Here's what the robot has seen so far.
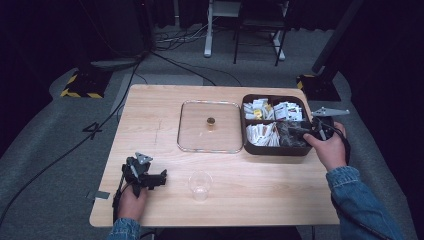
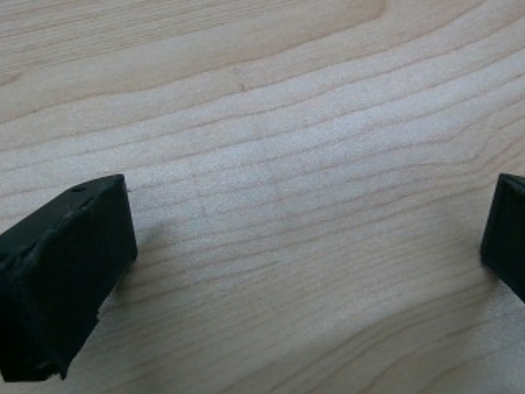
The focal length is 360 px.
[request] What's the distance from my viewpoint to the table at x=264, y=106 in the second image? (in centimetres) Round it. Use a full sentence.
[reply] The photo places the table at x=264, y=106 in the second image at a depth of 11 cm.
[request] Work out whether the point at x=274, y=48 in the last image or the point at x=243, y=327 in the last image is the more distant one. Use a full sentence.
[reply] Measured from the camera, the farther of the point at x=274, y=48 in the last image and the point at x=243, y=327 in the last image is the point at x=274, y=48 in the last image.
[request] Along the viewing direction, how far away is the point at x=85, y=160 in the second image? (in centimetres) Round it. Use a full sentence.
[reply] The camera sees the point at x=85, y=160 in the second image at a depth of 11 cm.
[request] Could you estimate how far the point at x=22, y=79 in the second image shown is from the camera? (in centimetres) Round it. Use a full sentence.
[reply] The distance from the camera to the point at x=22, y=79 in the second image shown is 12 cm.
